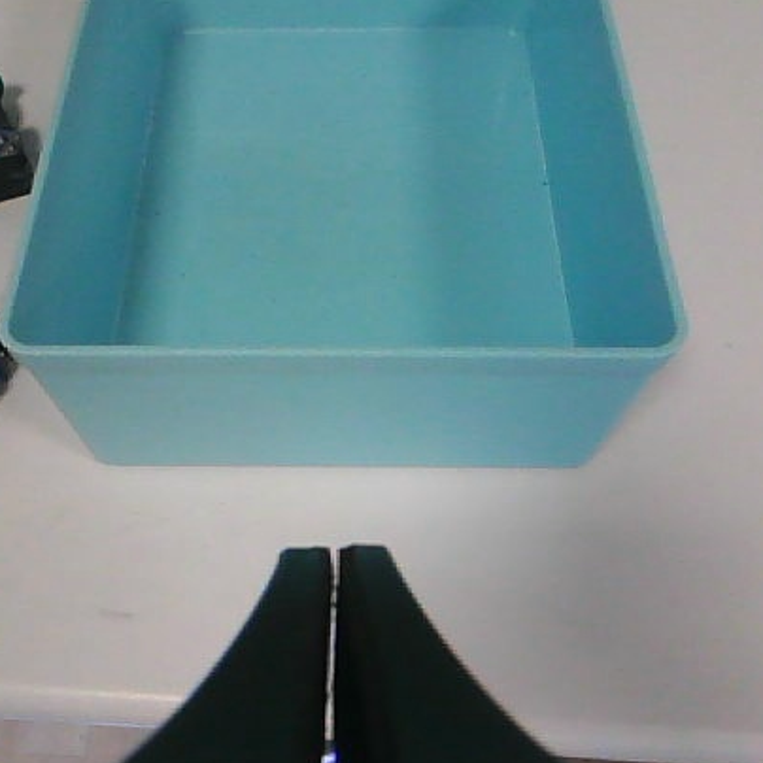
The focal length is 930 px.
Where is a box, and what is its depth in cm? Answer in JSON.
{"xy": [346, 221], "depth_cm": 47.9}
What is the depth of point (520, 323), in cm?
44.5
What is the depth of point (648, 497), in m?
0.400
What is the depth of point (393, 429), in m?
0.369
